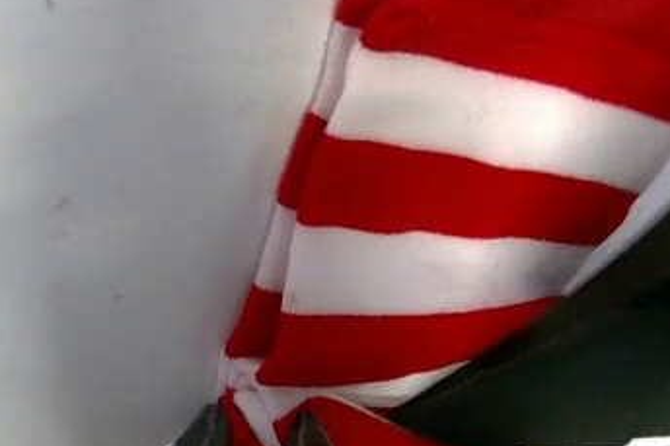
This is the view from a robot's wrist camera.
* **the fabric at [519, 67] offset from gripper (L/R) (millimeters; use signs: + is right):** +45
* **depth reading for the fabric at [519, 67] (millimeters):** 133
